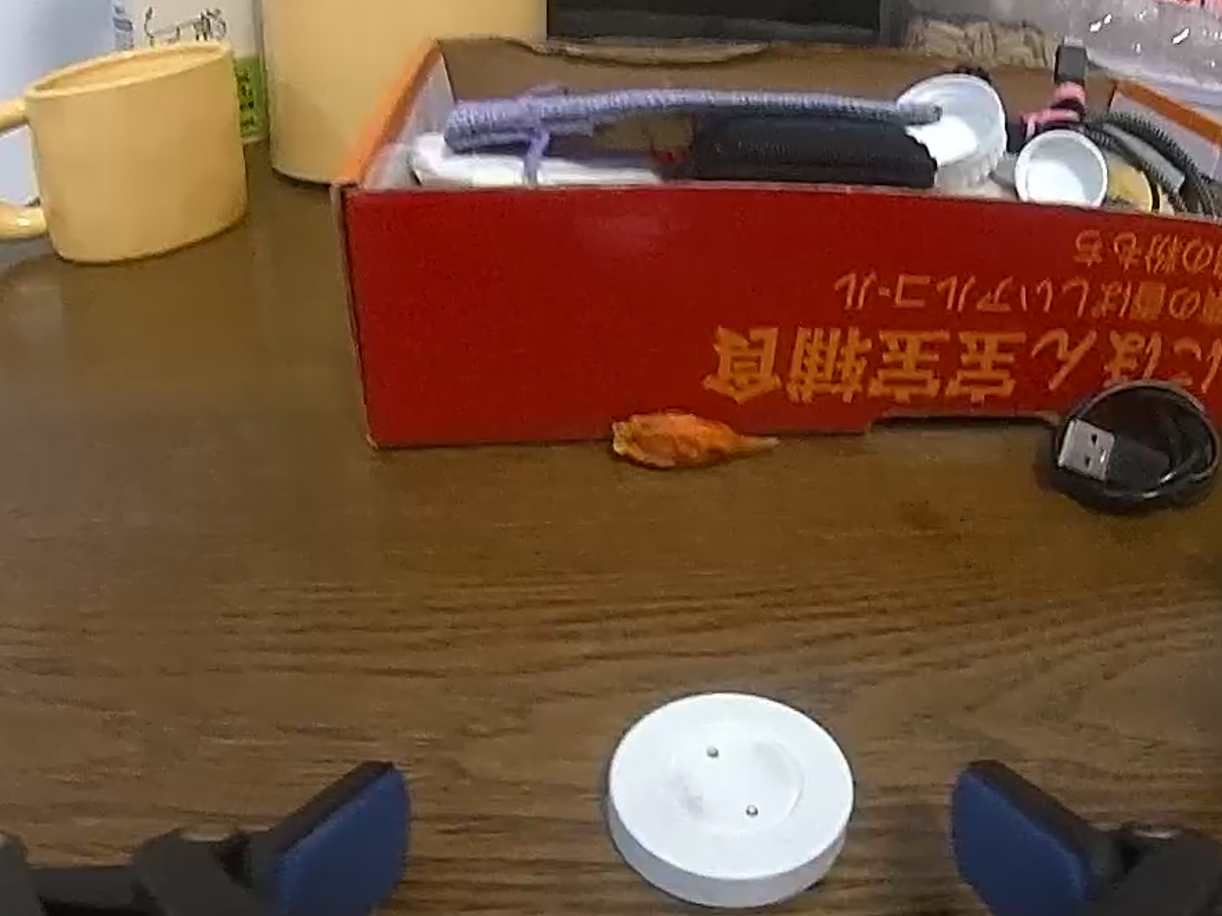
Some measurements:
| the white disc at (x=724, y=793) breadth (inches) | 1.6 |
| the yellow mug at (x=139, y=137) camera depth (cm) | 35.1 |
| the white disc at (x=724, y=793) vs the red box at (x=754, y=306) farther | red box |
